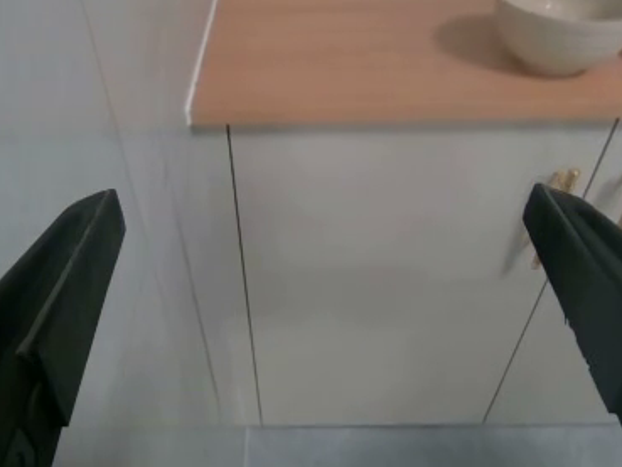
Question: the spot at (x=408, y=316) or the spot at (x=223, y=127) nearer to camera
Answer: Should be the spot at (x=223, y=127).

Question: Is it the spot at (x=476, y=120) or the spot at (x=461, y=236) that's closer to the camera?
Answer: Closer: the spot at (x=476, y=120)

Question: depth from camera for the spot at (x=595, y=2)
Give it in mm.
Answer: I'd estimate 593 mm.

